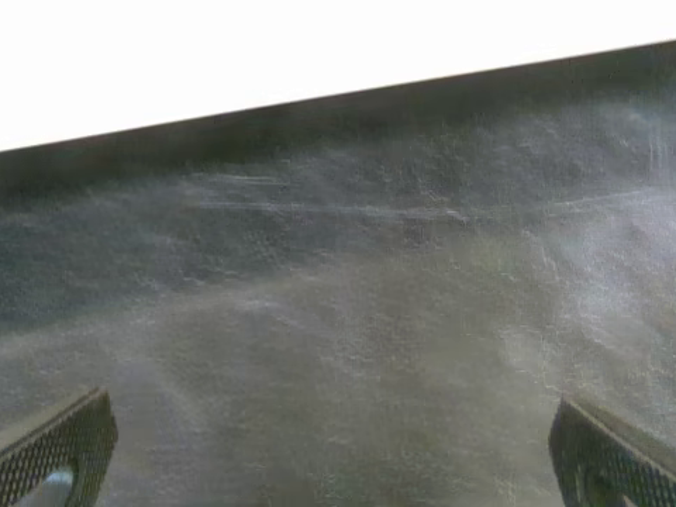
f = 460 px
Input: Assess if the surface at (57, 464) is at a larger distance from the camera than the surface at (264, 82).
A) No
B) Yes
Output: A
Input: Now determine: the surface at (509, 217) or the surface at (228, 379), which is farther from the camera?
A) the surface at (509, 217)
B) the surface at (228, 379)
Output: A
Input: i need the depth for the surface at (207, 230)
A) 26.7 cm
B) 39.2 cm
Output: A
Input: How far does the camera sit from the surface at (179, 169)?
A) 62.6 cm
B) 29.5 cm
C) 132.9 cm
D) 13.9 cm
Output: B
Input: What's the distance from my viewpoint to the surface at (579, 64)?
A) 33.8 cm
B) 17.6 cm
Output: A
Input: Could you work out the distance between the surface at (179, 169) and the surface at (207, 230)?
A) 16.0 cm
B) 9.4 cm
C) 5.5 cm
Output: C
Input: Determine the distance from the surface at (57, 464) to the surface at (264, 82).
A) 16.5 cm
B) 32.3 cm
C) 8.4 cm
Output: A
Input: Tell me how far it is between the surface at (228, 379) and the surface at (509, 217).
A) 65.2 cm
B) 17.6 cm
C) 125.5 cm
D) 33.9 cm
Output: B
